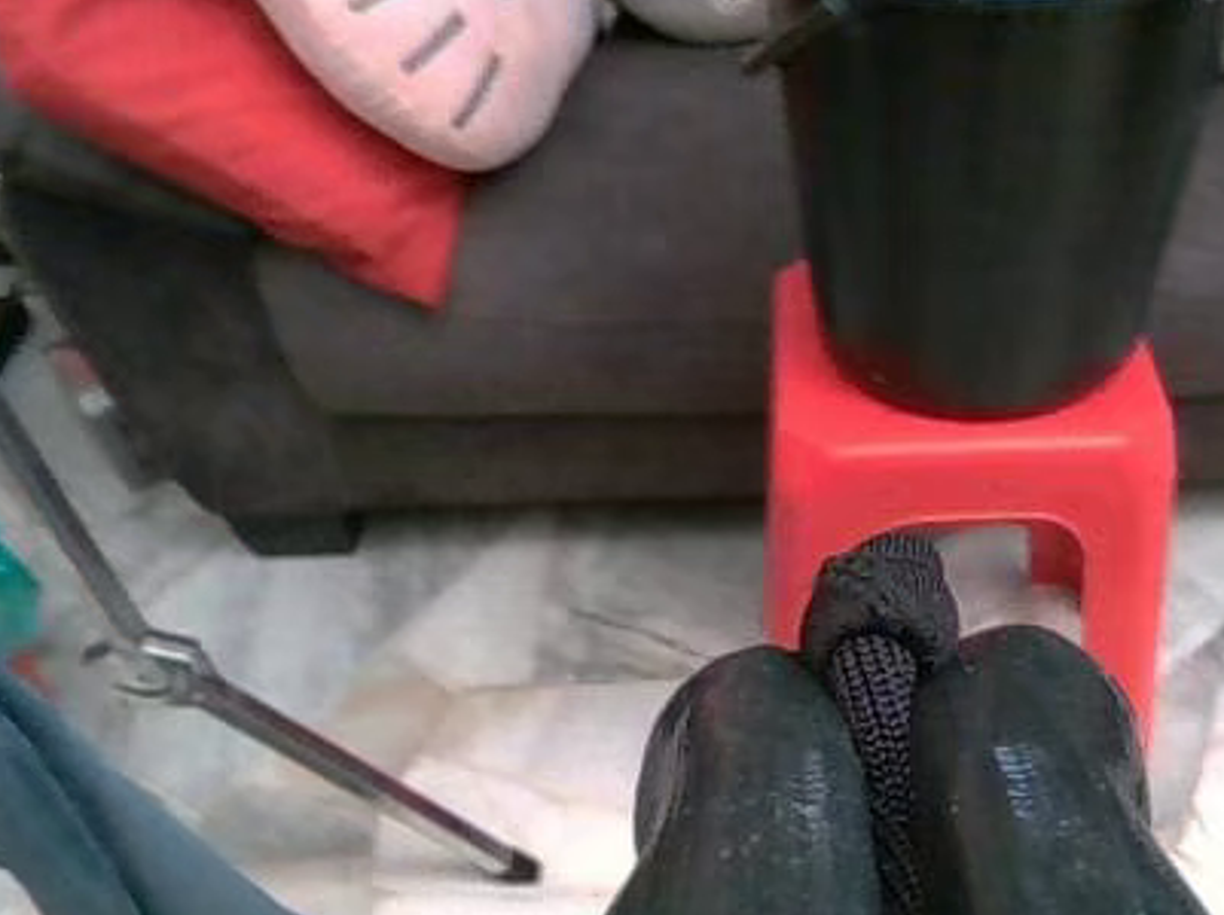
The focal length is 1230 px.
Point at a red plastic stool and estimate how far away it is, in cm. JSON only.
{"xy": [1085, 474], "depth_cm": 80.3}
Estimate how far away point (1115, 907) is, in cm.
6.3
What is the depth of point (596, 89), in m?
1.066
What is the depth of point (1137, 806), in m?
0.077
